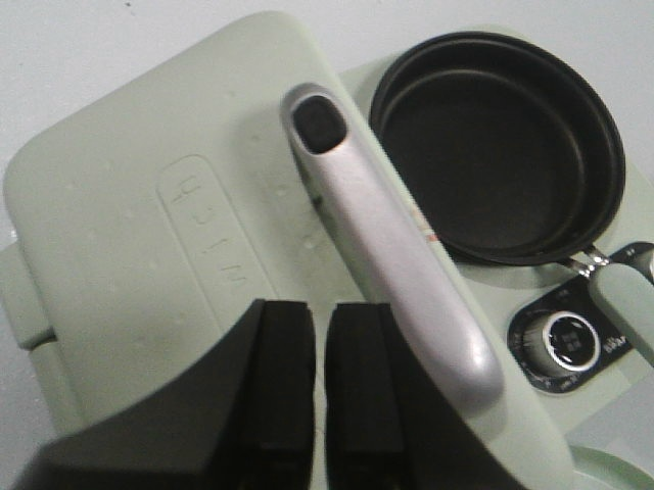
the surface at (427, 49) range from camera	33.6cm
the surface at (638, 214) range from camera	33.4cm
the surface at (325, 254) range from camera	17.5cm
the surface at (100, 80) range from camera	38.1cm
